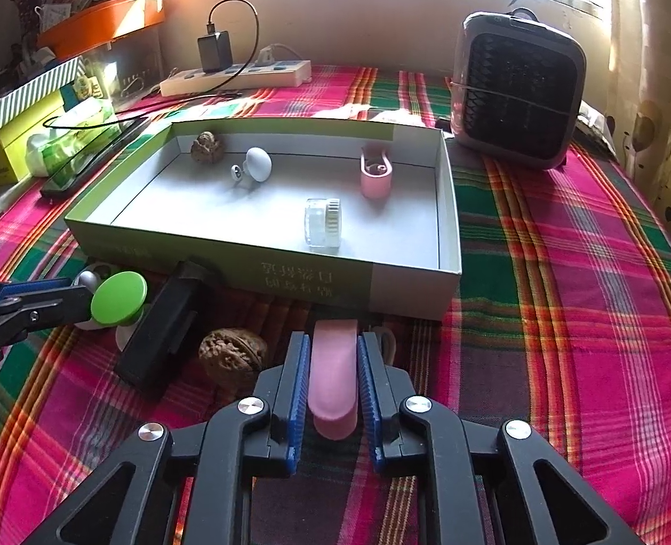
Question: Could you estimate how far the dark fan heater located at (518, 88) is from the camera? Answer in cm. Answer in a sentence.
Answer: In camera coordinates, the dark fan heater located at (518, 88) has a depth of 20.4 centimeters.

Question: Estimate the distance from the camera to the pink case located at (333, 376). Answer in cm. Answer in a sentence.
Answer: From the viewpoint of this photo, the pink case located at (333, 376) is 11.4 centimeters away.

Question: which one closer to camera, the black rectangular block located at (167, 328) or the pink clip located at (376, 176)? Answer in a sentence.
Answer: In the comparison between the black rectangular block located at (167, 328) and the pink clip located at (376, 176), the closer to the camera is the black rectangular block.

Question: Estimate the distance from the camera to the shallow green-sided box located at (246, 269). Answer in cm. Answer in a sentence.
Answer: Looking through the camera, the shallow green-sided box located at (246, 269) is about 15.2 centimeters away.

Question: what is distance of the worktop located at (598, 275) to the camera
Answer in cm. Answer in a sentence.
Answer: The distance from the camera to the worktop located at (598, 275) is 17.0 centimeters.

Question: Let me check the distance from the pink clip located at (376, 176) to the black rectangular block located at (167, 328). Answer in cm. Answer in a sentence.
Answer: The straight-line distance between the pink clip located at (376, 176) and the black rectangular block located at (167, 328) is 15.4 centimeters.

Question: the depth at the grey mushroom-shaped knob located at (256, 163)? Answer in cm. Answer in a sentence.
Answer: The grey mushroom-shaped knob located at (256, 163) sits 22.0 centimeters from the camera.

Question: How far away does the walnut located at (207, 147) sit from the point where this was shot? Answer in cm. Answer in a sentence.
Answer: Along the camera's viewing axis, the walnut located at (207, 147) is 24.0 centimeters out.

